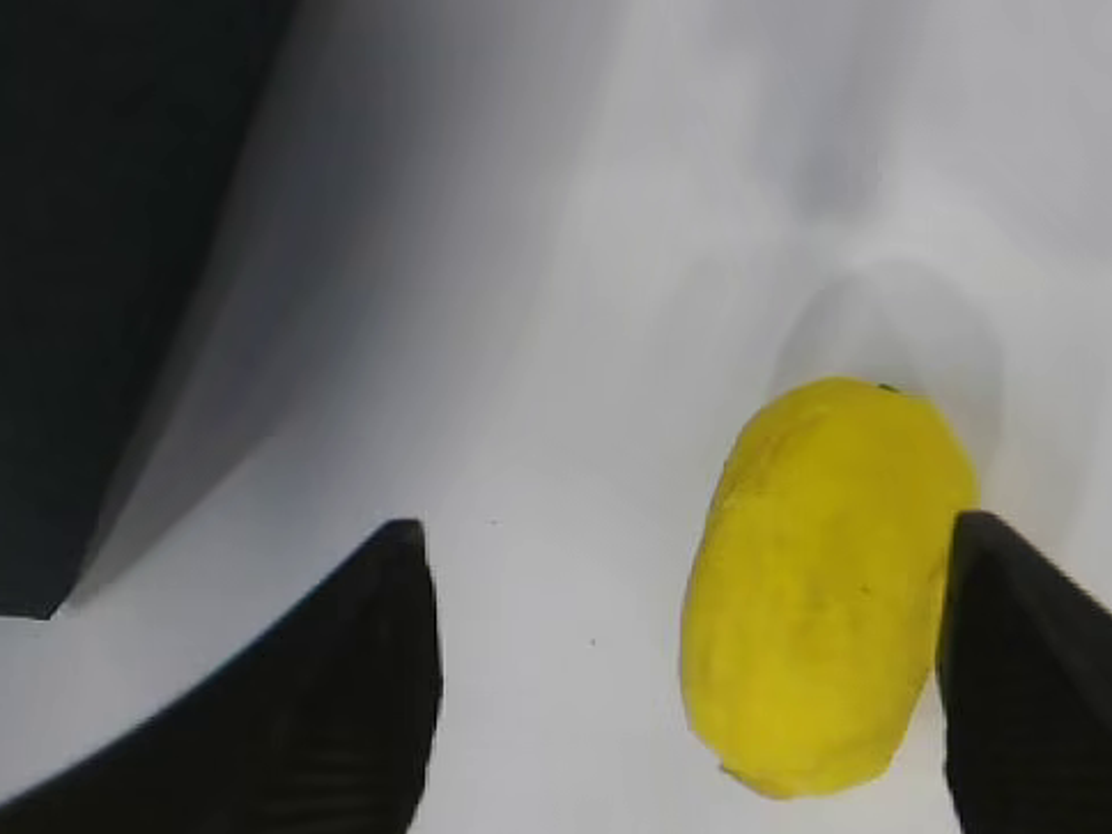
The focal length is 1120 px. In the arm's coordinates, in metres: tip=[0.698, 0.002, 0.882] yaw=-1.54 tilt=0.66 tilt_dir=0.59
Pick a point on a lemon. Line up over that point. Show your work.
Lemon: at (825, 584)
Where the gripper would land: (810, 562)
Error right in the image ~ 0.002 m
Error up in the image ~ -0.003 m
Image right, in the arm's axes = (cos(yaw), sin(yaw)) = (cos(-1.54), sin(-1.54)) = (0.031, -1.000)
Image up, in the arm's axes = (-sin(yaw), cos(yaw)) = (1.000, 0.031)
Move = error right * image right + error up * image up = 0.002 * (0.031, -1.000) + (-0.003) * (1.000, 0.031) = (-0.003, -0.002) m
New position = tip + move = (0.698, 0.002) + (-0.003, -0.002) = (0.695, 0.000) m
Length of the move = sqrt((-0.003)**2 + (-0.002)**2) = 0.004 m
Lined up already (within 0.02 m)? 0.004 < 0.02, so yes
